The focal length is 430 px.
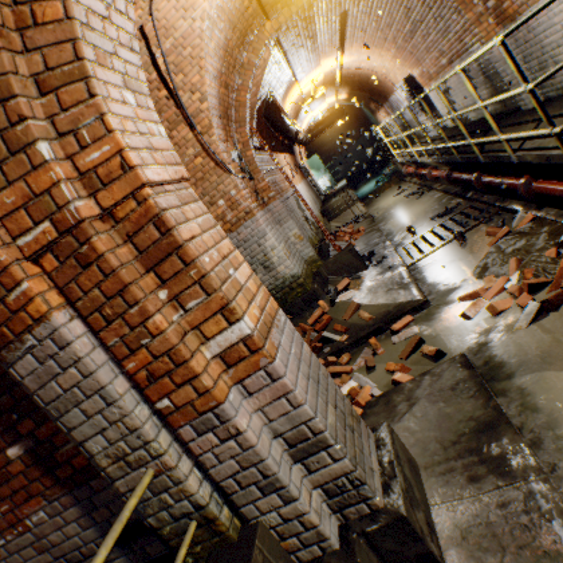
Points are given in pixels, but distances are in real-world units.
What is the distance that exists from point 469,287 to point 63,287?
4.86 m

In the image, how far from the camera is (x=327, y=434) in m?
2.27

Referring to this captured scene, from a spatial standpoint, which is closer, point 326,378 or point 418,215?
point 326,378

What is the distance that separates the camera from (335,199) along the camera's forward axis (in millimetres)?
17227

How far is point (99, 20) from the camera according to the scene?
6.79ft

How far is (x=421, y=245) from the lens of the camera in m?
8.22

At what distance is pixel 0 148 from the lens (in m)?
1.87

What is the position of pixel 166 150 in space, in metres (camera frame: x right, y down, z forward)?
(-0.68, -0.77, 2.50)

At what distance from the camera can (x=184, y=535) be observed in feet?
7.45

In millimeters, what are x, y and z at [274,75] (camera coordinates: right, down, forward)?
(-241, -4960, 10639)

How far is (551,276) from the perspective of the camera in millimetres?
4575

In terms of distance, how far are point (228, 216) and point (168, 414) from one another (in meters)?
5.32

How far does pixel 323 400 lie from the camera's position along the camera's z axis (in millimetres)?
2503

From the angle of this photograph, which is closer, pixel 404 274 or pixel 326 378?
pixel 326 378

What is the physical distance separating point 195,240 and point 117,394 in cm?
88

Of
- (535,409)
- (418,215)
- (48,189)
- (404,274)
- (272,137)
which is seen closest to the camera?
(48,189)

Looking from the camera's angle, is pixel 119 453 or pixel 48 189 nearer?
pixel 48 189

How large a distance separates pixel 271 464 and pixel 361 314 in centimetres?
441

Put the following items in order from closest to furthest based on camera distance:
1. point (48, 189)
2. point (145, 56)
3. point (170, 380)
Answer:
point (48, 189) → point (170, 380) → point (145, 56)

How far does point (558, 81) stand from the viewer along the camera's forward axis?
6781mm

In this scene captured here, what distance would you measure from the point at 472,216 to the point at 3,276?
751 centimetres

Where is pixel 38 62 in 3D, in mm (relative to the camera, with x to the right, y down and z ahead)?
(-1115, -999, 1889)

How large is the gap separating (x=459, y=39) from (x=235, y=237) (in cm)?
583
